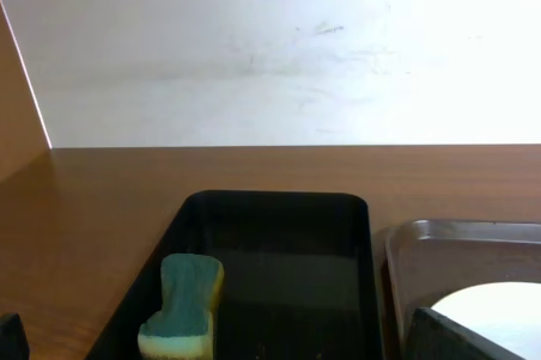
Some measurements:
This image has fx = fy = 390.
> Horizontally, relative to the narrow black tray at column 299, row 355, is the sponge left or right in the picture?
left
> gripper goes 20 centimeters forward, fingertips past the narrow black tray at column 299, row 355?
Yes
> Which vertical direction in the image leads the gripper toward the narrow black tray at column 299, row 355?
down
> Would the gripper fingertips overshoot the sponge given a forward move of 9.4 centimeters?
No
